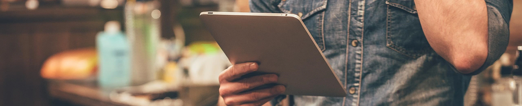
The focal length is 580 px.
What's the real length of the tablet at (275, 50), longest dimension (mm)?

It comes to about 240mm.

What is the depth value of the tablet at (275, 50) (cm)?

Close to 85.6cm.

